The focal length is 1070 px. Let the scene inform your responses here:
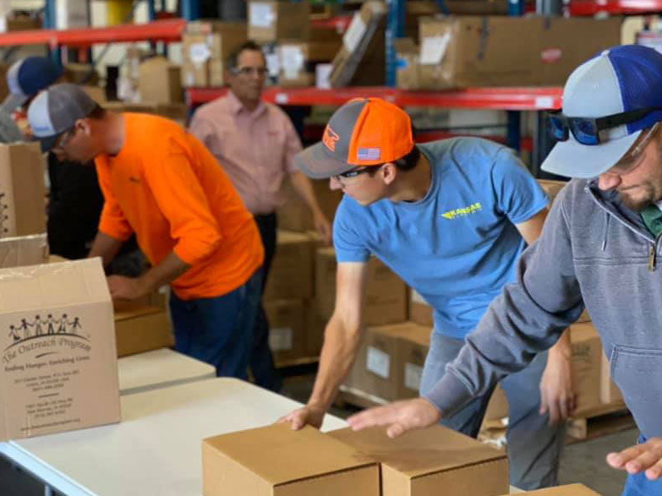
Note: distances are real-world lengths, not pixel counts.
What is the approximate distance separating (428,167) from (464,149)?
105mm

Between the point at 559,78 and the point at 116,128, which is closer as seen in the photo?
the point at 116,128

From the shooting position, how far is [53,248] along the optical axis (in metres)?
4.05

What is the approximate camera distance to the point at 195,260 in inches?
123

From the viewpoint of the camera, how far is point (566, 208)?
1.84 m

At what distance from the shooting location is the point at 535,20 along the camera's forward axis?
14.5ft

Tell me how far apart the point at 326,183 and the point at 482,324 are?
10.9 ft

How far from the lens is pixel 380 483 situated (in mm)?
1882

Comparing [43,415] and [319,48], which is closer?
[43,415]

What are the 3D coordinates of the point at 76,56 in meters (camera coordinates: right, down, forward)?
(-2.33, -1.75, 9.76)

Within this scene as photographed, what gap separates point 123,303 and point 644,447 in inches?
80.9

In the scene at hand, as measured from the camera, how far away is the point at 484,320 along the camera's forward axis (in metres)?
2.03

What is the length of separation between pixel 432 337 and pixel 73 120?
3.99 feet

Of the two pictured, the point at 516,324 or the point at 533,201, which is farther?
the point at 533,201

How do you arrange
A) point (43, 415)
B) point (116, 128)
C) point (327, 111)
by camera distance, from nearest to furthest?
1. point (43, 415)
2. point (116, 128)
3. point (327, 111)

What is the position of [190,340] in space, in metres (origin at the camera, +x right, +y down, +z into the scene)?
(-0.46, 0.30, 3.54)

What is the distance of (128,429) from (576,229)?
120cm

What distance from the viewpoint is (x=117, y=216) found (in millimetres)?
3575

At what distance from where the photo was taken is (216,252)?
3.42 m

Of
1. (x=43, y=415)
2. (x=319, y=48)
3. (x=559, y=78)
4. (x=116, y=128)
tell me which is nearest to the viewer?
(x=43, y=415)

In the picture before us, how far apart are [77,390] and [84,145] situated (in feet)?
3.12

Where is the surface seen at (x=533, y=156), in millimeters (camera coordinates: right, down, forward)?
(821, -371, 4382)

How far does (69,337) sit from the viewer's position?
2445 millimetres
